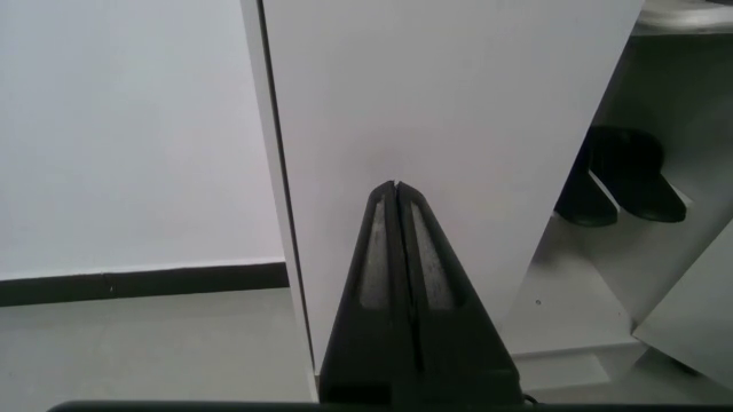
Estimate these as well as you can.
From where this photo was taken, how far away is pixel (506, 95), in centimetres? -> 27.8 cm
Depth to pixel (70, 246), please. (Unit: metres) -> 0.702 m
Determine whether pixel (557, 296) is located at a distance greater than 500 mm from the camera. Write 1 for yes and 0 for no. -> 1
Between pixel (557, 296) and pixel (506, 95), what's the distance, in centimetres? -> 48.7 cm
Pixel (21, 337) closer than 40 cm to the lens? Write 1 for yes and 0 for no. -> 0
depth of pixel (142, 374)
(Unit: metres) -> 0.685 m
